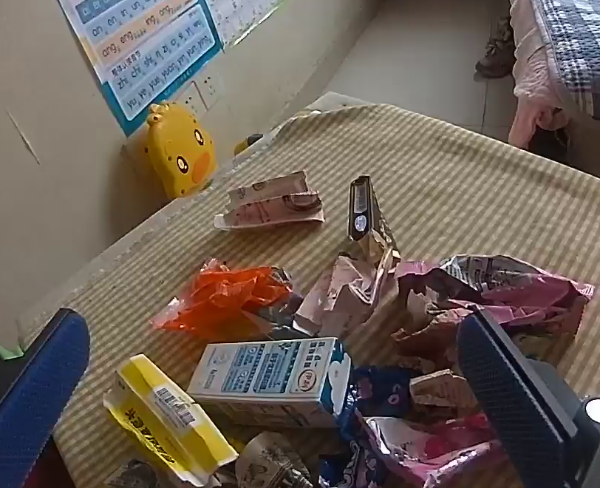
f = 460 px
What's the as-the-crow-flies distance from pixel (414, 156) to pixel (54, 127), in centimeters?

60.0 cm

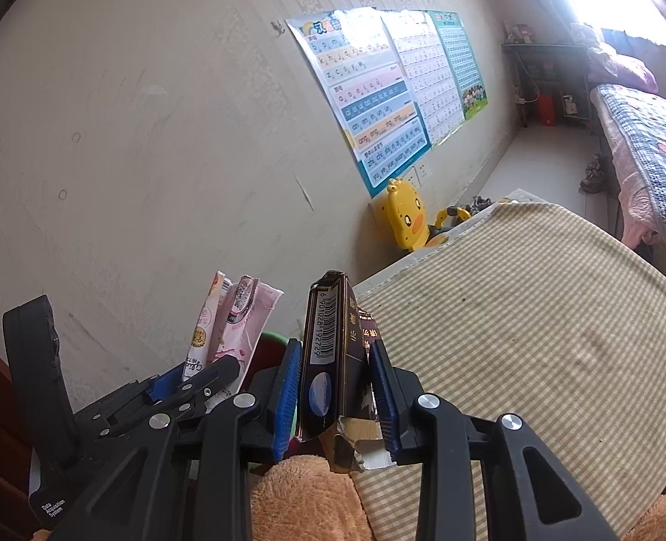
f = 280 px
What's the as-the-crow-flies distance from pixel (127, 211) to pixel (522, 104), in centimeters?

260.2 cm

